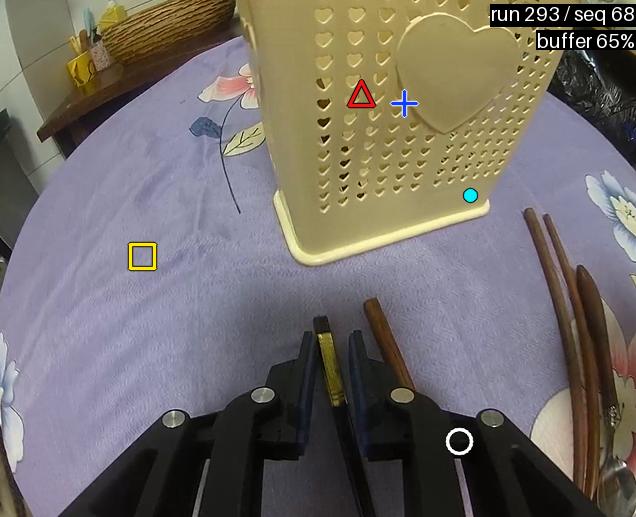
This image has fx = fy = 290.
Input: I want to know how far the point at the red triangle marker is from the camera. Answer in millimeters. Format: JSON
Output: {"result_mm": 79}
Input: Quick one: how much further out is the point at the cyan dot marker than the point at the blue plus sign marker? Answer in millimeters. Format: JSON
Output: {"result_mm": 63}
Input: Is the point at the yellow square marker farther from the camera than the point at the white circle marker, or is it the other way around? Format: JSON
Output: {"result": "point at the yellow square marker"}
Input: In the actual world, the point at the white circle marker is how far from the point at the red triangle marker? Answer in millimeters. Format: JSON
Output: {"result_mm": 104}
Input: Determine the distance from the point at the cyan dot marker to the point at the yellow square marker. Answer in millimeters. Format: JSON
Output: {"result_mm": 199}
